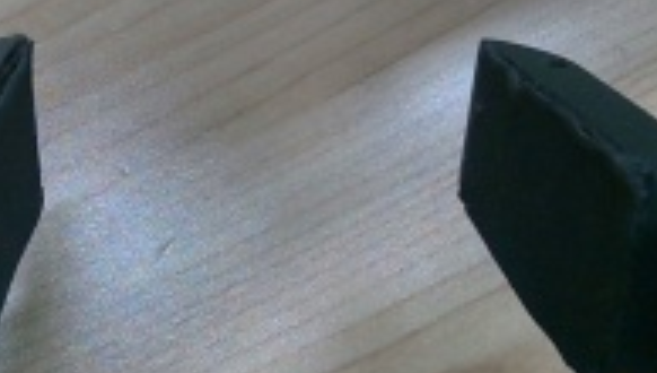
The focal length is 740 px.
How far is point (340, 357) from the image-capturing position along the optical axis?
121 millimetres

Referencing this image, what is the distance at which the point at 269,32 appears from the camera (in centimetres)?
14.1

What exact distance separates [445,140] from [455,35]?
0.024m

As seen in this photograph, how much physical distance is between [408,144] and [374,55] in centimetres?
1.9

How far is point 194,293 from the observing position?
11.9cm

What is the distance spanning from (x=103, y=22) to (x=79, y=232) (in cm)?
4.2

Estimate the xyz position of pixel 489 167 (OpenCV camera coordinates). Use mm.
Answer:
(21, -3, 103)

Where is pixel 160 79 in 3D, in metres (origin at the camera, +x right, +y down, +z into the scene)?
(-0.031, -0.020, 0.131)

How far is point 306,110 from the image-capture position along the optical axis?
0.136m

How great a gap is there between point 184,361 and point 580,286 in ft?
0.194

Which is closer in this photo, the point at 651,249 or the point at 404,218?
the point at 651,249

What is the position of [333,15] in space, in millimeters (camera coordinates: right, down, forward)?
(1, -34, 146)

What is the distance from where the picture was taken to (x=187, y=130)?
129 mm

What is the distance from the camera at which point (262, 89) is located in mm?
136

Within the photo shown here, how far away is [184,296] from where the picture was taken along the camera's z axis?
11.8 cm

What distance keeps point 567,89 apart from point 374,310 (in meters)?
0.051

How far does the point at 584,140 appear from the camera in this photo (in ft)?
0.270

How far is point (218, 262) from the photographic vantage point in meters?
0.122

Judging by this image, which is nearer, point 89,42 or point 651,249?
point 651,249

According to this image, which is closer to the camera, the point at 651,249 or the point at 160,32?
the point at 651,249

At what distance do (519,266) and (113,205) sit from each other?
2.51 inches
